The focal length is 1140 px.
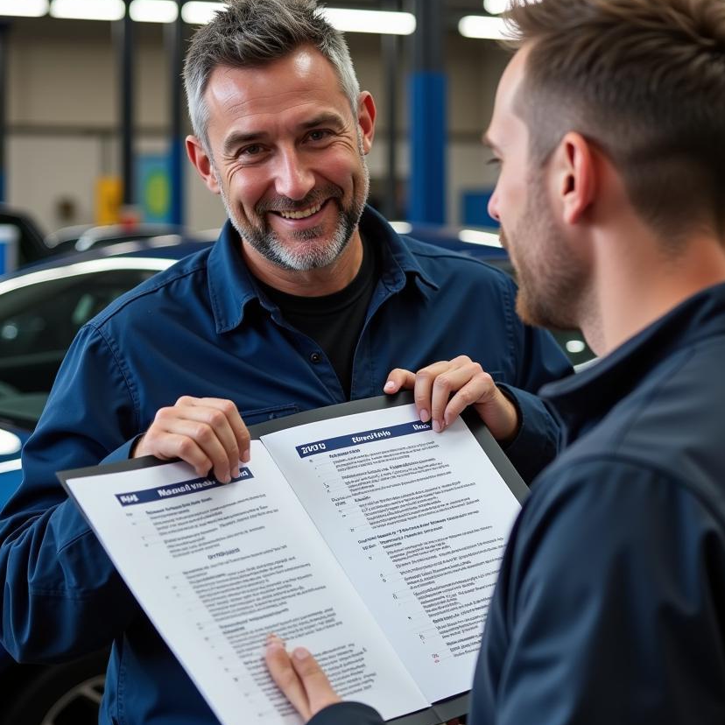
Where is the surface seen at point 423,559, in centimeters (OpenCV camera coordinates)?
(8, 25, 146)

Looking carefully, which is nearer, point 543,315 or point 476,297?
point 543,315

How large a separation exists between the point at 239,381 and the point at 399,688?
1.71 feet

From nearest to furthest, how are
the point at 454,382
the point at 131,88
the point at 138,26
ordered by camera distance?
the point at 454,382
the point at 131,88
the point at 138,26

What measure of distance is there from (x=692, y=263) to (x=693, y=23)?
21 centimetres

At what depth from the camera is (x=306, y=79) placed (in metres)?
1.72

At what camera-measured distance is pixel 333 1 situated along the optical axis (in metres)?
16.7

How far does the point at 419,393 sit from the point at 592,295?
1.81ft

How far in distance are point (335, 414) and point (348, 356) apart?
0.23 meters

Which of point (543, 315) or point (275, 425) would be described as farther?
point (275, 425)

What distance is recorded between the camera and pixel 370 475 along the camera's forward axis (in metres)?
1.50

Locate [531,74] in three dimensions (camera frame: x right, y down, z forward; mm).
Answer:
(157, -268, 1060)

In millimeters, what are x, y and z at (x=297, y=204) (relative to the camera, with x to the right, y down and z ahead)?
(-98, -237, 1712)

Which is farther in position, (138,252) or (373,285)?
(138,252)

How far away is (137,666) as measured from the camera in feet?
5.13

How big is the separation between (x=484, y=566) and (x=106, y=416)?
555mm

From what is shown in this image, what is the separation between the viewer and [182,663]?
1.23 metres

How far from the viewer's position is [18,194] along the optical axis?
19430mm

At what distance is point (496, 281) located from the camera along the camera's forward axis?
1.91 meters

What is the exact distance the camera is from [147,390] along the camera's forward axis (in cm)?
160

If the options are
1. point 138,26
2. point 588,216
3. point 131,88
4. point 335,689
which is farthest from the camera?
point 138,26

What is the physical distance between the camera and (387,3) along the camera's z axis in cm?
1558

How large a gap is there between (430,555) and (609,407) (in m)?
0.51
